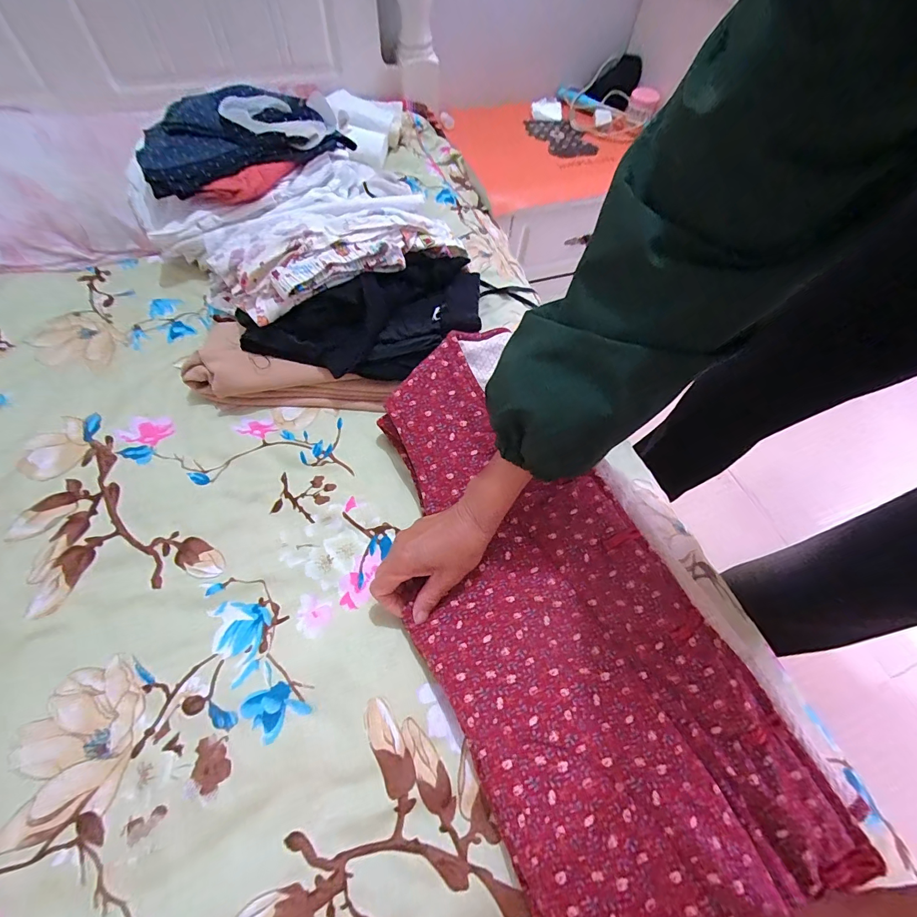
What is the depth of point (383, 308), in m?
0.486
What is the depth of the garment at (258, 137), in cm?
61.9
